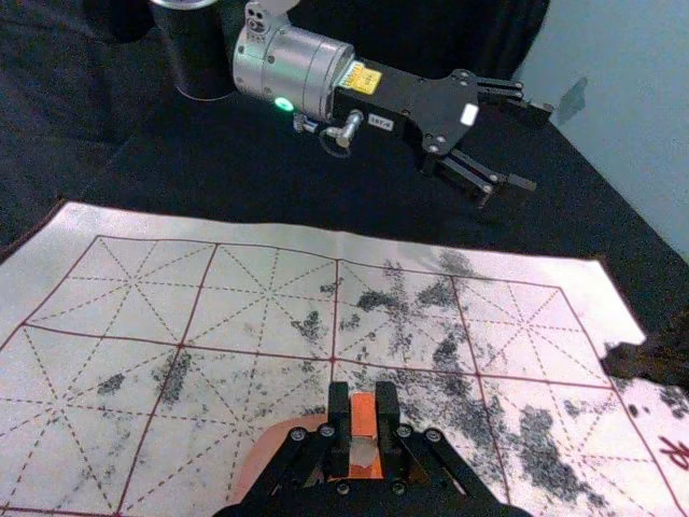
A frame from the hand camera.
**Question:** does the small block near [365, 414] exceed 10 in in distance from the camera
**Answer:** No

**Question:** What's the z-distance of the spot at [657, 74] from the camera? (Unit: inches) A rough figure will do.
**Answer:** I'd say 19 in.

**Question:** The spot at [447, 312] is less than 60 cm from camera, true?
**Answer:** Yes

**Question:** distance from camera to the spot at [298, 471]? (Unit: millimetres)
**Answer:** Somewhere near 128 mm.

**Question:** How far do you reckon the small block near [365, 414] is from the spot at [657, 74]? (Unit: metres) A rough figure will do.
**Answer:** Somewhere around 0.56 m.

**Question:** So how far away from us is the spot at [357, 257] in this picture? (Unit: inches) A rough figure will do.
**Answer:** That's 14 in.

